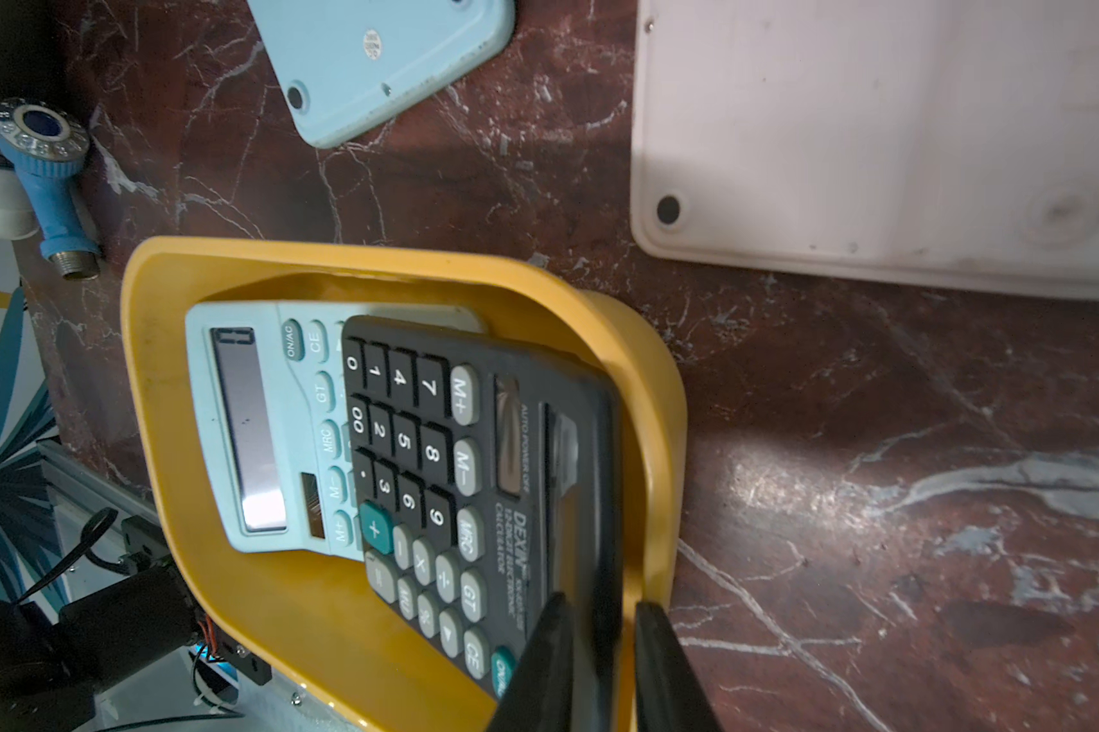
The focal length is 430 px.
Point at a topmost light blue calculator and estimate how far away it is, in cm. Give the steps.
Position in the image: (262, 348)
Endpoints: (327, 554), (335, 302)
Size in pixels = sqrt((335 - 327)**2 + (554 - 302)**2) = 252 px
True size ~ 11.6 cm
Distance from the camera = focal length * true size / size in pixels = 430 * 11.6 / 252 = 19.8 cm
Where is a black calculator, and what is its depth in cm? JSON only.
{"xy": [485, 421], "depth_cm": 12.3}
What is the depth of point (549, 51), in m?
0.152
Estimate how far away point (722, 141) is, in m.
0.119
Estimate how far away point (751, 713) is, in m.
0.169
